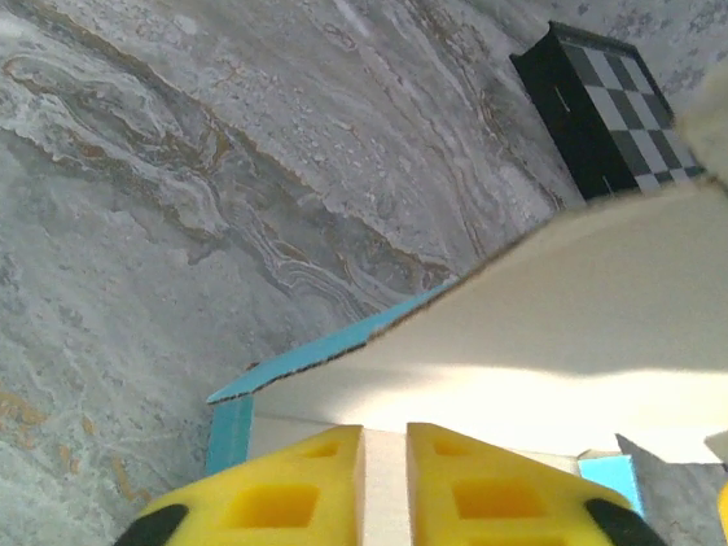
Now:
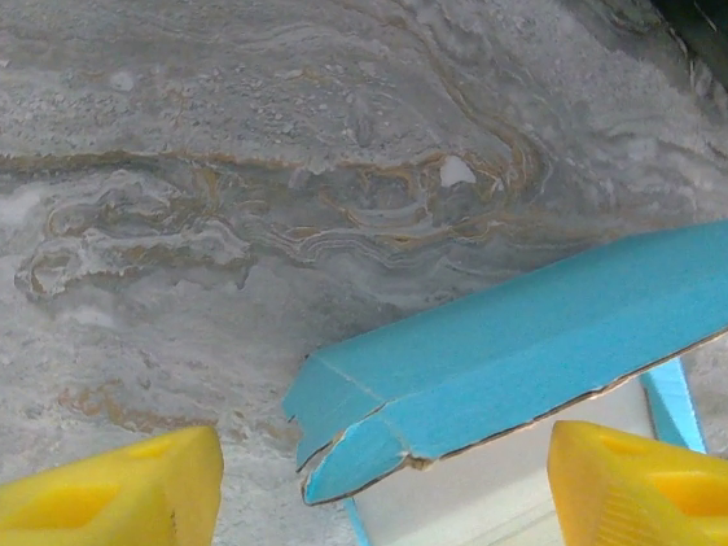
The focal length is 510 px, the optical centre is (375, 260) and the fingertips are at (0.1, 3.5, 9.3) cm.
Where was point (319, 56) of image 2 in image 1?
[368, 128]
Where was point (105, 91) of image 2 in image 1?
[164, 18]
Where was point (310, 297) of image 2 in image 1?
[267, 323]
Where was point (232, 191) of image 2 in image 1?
[238, 169]
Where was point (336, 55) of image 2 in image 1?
[382, 137]
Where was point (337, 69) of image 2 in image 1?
[380, 147]
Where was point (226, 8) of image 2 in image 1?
[307, 49]
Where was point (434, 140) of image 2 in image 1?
[444, 253]
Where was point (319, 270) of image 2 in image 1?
[291, 300]
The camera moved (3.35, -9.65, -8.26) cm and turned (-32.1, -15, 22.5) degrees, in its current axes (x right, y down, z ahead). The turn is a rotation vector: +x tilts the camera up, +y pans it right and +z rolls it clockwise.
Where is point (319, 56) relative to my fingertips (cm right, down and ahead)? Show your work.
Same point in image 1: (368, 128)
Lens distortion: small
With the camera's turn undone = (368, 128) rotated by (32.1, 15, -22.5) degrees = (383, -290)
Parallax in y = -290 − 56 = -346 px
Pixels from centre = -290 − 260 = -550 px
Depth = (focal length × move down − pixels from centre × move ahead) / parallax = (510 × (-9.65) − (-550) × (-8.26)) / (-346) = (-4921.5 − 4543) / (-346) = -9464.5 / (-346) = 27.4 cm
Right of the camera = (x − centre x) × depth / focal length = (319 − 375) × 27.4 / 510 = -3.0 cm
Down from the camera = (y − centre y) × depth / focal length = (56 − 260) × 27.4 / 510 = -11.0 cm
Offset = (right, down, depth) − fingertips = (-3.0, -11.0, 27.4) − (0.1, 3.5, 9.3) = (-3.1, -14.5, 18.1) cm
If I closed now, would that point be between the fingertips? no
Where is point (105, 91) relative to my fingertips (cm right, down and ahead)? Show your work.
Same point in image 1: (164, 18)
Lens distortion: small
With the camera's turn undone = (164, 18) rotated by (32.1, 15, -22.5) degrees = (72, -298)
Parallax in y = -298 − 91 = -389 px
Pixels from centre = -298 − 260 = -558 px
Depth = (focal length × move down − pixels from centre × move ahead) / parallax = (510 × (-9.65) − (-558) × (-8.26)) / (-389) = (-4921.5 − 4609.08) / (-389) = -9530.58 / (-389) = 24.5 cm
Right of the camera ≈ -13.1 cm
Down from the camera ≈ -8.2 cm
Offset = (right, down, depth) − fingertips = (-13.1, -8.2, 24.5) − (0.1, 3.5, 9.3) = (-13.2, -11.7, 15.2) cm
If I closed now, would that point be between the fingertips? no
